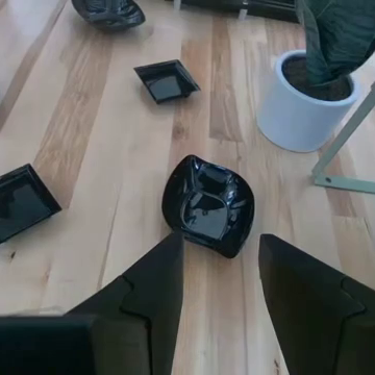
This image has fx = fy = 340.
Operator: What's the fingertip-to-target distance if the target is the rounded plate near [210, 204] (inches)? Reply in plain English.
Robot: Looks like 8 inches.
